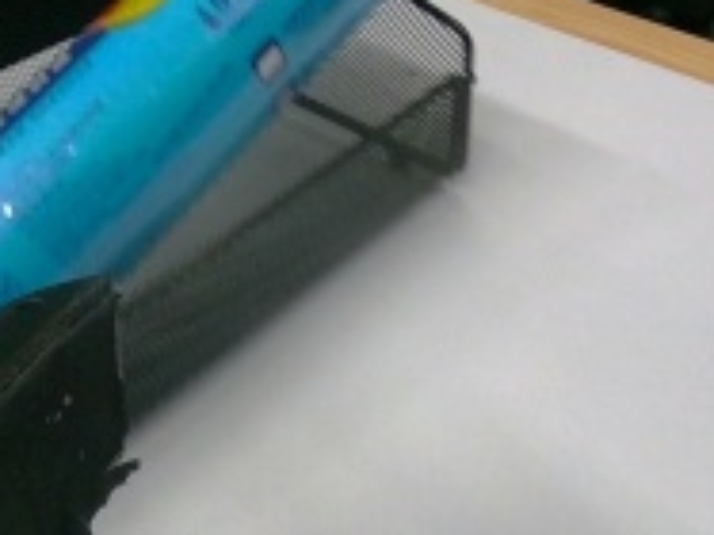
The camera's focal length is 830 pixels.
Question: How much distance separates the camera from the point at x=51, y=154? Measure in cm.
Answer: 22.5 cm

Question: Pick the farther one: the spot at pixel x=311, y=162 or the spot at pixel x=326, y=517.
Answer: the spot at pixel x=311, y=162

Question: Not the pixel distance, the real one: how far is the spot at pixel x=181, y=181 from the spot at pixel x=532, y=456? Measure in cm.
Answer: 13.8 cm

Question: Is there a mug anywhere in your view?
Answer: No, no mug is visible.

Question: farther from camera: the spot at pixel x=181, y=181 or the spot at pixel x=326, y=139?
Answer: the spot at pixel x=326, y=139

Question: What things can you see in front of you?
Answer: A shiny blue package, a dark mesh basket, a white surface with a wooden edge, and a dark gripper finger.

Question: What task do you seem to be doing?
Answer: You seem to be either placing something into a container or taking it out.

